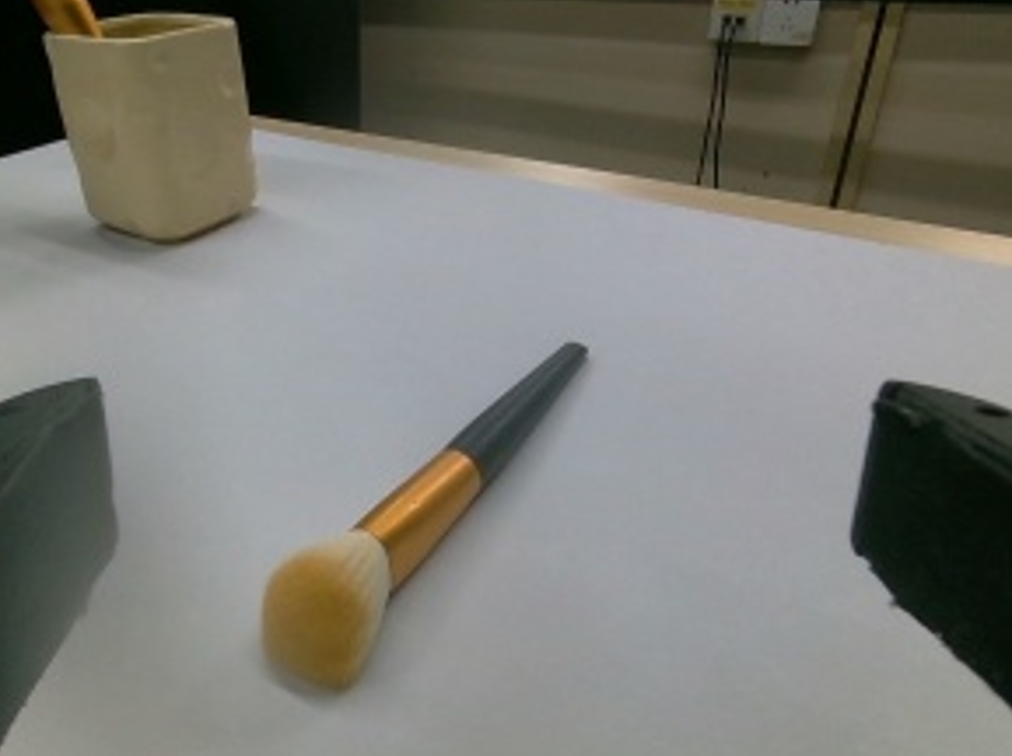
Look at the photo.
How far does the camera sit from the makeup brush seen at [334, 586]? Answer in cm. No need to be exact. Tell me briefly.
About 18 centimeters from the camera.

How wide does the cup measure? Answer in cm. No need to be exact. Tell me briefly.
That'd be about 10 centimeters.

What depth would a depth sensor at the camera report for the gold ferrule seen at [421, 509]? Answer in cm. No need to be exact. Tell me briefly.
Its depth is about 21 centimeters.

